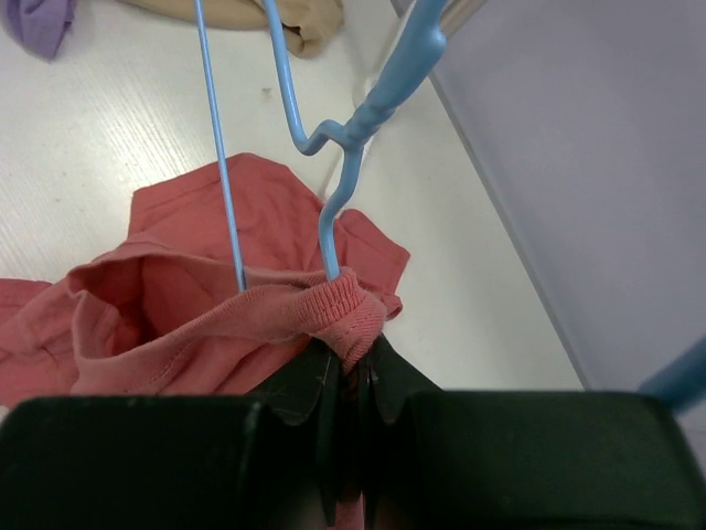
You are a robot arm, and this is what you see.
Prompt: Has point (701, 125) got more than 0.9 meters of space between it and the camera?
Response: nope

